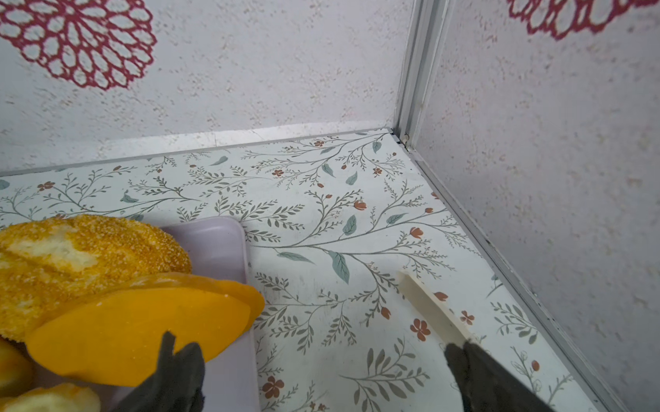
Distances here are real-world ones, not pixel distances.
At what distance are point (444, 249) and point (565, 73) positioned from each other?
0.191 metres

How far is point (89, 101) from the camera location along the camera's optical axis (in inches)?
14.98

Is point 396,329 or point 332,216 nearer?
point 396,329

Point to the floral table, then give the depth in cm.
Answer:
(326, 208), 32.7 cm

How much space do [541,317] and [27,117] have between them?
70.1cm

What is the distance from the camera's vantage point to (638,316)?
0.212m

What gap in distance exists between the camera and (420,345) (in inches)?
8.53

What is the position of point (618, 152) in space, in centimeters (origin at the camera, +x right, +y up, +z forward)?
(23.8, 4.1, 21.3)

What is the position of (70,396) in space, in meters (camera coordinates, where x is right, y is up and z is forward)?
(-0.149, -0.103, 0.151)

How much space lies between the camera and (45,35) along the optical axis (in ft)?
1.075

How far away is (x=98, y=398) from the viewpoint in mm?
168

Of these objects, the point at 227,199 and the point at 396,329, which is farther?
the point at 227,199

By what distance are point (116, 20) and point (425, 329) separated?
1.590ft

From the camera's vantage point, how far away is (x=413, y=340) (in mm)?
219

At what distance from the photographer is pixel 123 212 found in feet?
1.053

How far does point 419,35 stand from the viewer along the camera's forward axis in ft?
1.333

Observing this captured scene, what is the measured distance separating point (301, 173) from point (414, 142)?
0.809ft

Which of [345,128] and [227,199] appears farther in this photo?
[345,128]
